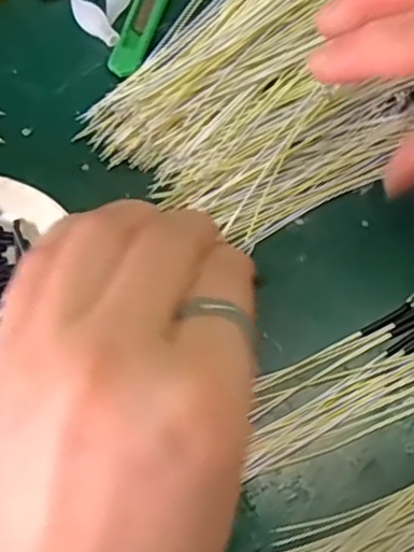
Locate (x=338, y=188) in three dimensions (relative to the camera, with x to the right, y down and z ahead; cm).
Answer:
(4.9, -3.2, 25.1)

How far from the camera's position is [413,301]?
23.8 cm

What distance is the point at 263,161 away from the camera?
24.9 cm

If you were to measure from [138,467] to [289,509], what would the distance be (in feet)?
0.317

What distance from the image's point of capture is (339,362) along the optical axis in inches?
9.16

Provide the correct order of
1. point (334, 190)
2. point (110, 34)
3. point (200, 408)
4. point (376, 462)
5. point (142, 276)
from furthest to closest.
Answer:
point (110, 34) > point (334, 190) > point (376, 462) > point (142, 276) > point (200, 408)

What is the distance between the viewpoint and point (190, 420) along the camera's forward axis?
0.438 feet

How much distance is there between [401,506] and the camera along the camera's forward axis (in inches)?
8.32

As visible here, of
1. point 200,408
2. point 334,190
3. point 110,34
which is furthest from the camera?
point 110,34

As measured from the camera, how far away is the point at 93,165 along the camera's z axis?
0.867 feet

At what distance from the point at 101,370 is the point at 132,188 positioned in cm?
13.5

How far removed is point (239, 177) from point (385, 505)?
0.398ft

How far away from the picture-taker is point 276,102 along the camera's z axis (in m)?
0.258

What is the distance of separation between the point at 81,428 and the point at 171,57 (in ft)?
0.585

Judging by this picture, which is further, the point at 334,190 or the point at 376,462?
the point at 334,190

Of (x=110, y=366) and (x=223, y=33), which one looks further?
(x=223, y=33)

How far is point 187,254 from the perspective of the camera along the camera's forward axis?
164 millimetres

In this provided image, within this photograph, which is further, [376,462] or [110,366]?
[376,462]

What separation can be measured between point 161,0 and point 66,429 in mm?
213

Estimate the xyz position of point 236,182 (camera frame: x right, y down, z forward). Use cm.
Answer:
(1.1, -3.5, 25.0)

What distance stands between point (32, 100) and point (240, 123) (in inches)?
3.52

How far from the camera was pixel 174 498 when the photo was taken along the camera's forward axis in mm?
137

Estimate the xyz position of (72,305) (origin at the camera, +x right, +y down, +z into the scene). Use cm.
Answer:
(-3.0, 0.6, 15.1)
